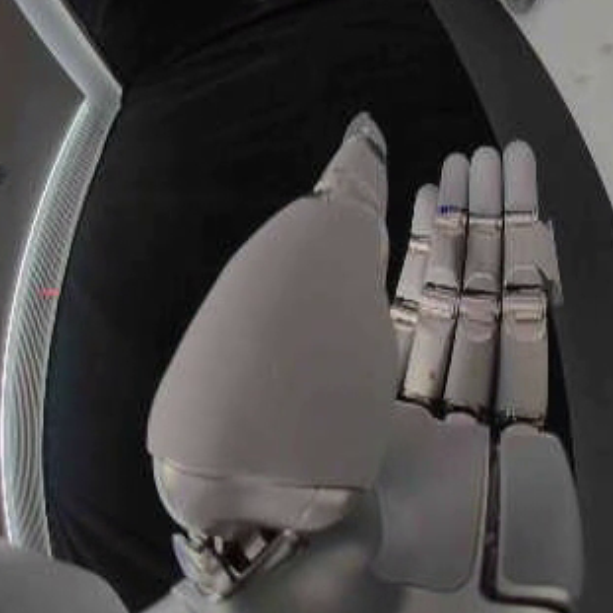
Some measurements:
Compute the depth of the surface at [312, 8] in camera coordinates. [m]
In camera coordinates, the surface at [312, 8] has a depth of 1.098 meters.
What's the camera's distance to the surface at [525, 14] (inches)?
The distance from the camera to the surface at [525, 14] is 5.8 inches.
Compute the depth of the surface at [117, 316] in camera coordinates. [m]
The depth of the surface at [117, 316] is 0.892 meters.
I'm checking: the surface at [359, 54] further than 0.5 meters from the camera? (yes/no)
yes
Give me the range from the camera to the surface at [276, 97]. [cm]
The estimated depth of the surface at [276, 97] from the camera is 94.2 centimeters.
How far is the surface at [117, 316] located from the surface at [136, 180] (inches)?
The direct distance between the surface at [117, 316] and the surface at [136, 180] works out to 20.5 inches.
